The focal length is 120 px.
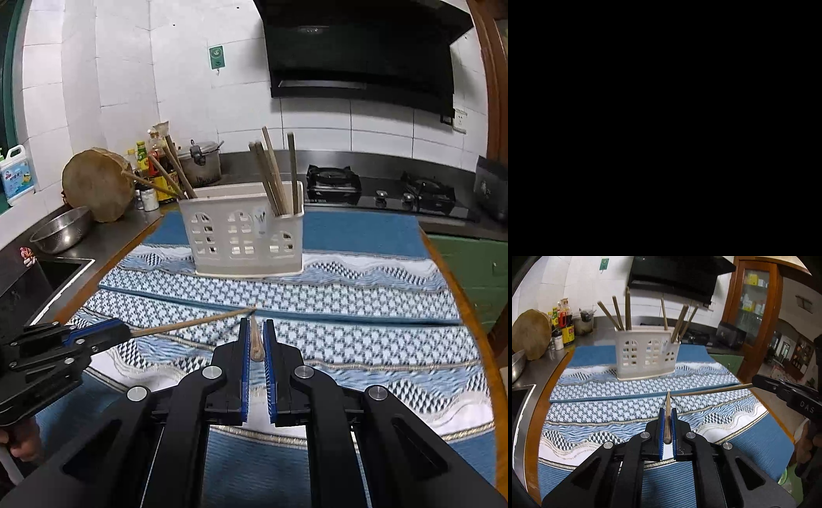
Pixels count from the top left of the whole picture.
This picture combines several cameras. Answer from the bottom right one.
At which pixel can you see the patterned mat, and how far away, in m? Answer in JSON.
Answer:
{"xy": [608, 395], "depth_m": 0.269}

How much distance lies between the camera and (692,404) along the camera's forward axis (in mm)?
304

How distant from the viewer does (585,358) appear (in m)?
0.390

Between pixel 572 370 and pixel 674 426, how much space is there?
16.23 inches

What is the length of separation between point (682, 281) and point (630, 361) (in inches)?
41.66

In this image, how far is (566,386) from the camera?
25.3 cm

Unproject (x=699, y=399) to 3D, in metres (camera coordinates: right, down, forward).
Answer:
(0.085, 0.050, 0.324)

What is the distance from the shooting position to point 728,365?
1.066 m

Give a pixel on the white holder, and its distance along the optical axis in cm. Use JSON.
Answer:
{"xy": [647, 355], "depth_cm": 31.7}

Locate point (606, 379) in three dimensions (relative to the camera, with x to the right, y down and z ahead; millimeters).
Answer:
(-180, -4, 315)

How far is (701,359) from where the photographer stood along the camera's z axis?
0.558m

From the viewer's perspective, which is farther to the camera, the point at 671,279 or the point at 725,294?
the point at 725,294

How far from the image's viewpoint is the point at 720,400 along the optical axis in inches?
13.13

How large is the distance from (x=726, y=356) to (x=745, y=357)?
36.9 centimetres

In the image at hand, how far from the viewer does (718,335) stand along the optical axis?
1.133 metres

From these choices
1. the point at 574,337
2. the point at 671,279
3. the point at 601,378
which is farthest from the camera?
the point at 671,279

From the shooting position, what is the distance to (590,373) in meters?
0.323

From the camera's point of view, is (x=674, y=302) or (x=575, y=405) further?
(x=674, y=302)

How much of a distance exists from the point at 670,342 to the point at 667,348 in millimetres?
21
